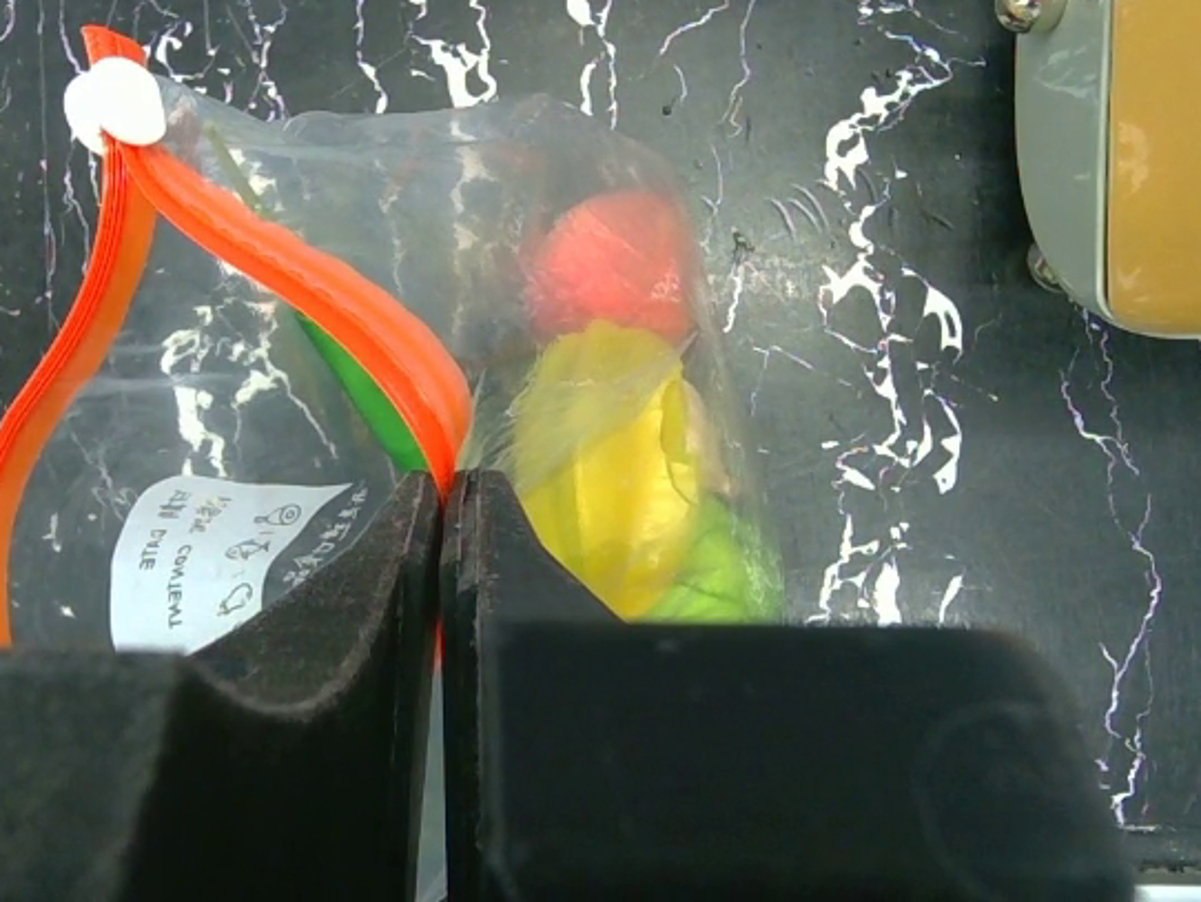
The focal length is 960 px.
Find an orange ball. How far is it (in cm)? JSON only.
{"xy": [608, 260], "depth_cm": 36.4}
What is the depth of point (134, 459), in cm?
42.2
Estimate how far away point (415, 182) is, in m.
0.403
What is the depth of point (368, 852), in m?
0.074
